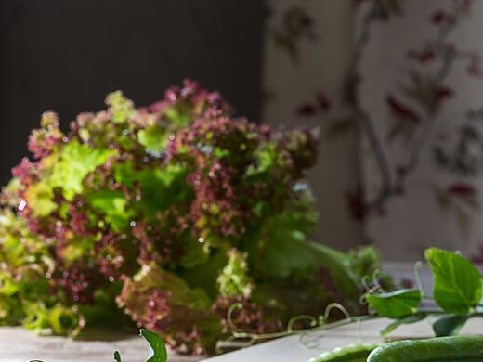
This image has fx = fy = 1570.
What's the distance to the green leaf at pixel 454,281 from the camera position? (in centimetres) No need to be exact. 78 cm
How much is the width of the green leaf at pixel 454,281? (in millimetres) 25 mm
